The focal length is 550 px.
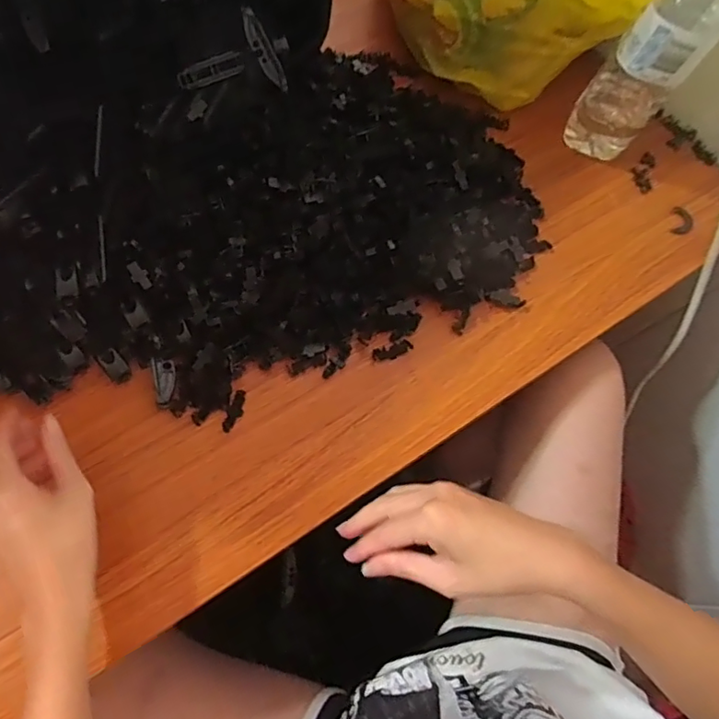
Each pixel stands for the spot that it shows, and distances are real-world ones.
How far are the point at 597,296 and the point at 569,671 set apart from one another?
0.329m

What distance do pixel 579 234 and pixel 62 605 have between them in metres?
0.537

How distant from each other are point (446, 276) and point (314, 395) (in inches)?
6.00

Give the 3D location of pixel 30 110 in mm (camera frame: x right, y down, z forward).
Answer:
(-308, -234, 470)

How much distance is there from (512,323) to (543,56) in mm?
270

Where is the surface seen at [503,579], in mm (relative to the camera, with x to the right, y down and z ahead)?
(82, 128, 349)

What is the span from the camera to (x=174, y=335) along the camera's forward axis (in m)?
0.446

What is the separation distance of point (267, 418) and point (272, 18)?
40.7 centimetres

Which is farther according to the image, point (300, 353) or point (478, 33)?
point (478, 33)

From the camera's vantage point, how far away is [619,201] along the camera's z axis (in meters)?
0.578

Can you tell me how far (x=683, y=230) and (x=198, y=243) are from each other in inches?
18.21

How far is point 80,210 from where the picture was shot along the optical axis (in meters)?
0.436

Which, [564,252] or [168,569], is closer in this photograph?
[168,569]

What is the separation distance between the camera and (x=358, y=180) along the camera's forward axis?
0.459 meters

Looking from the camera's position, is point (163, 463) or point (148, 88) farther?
point (148, 88)

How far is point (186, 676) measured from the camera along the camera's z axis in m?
0.547

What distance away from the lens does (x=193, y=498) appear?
0.423 metres

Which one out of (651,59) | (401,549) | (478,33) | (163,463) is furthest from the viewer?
(478,33)

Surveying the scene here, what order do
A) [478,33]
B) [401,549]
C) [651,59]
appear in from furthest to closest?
1. [478,33]
2. [651,59]
3. [401,549]

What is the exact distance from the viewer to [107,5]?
491 millimetres

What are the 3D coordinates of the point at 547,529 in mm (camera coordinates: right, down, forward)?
(113, 103, 367)

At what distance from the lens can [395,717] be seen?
0.474 m

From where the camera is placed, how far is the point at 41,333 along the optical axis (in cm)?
42.0
